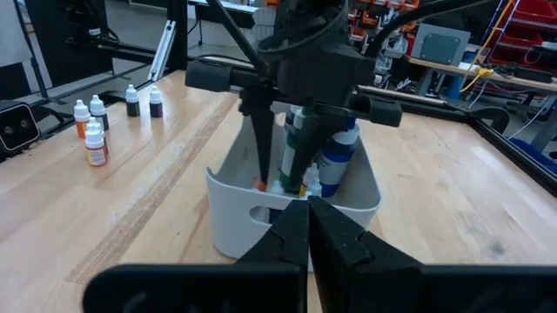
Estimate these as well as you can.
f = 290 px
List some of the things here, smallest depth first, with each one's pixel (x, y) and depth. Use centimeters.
1. white plastic bin: [232, 199]; 20.3 cm
2. gray metal box: [434, 43]; 190.5 cm
3. white plastic bin: [399, 48]; 193.8 cm
4. white plastic bin: [383, 66]; 198.4 cm
5. red plastic bin: [517, 36]; 330.4 cm
6. red plastic bin: [500, 56]; 339.3 cm

